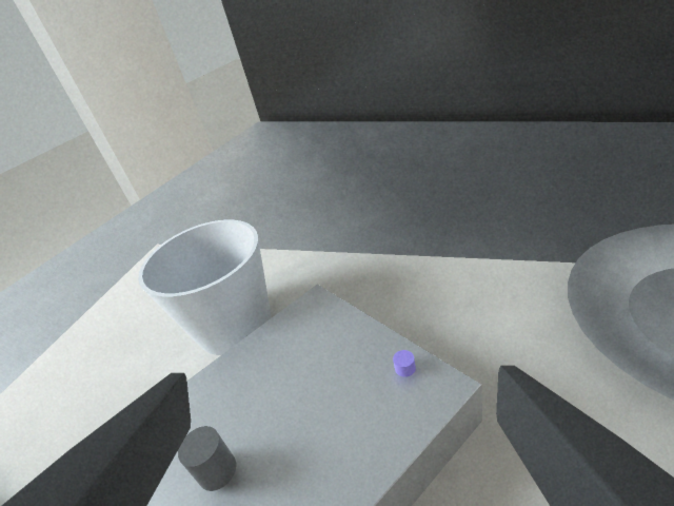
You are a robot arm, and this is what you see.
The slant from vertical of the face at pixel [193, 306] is 10°.
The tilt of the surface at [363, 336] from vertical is 90°.
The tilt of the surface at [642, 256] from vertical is 71°.
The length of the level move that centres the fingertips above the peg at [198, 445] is 0.093 m.
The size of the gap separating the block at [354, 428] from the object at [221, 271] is 0.020 m.
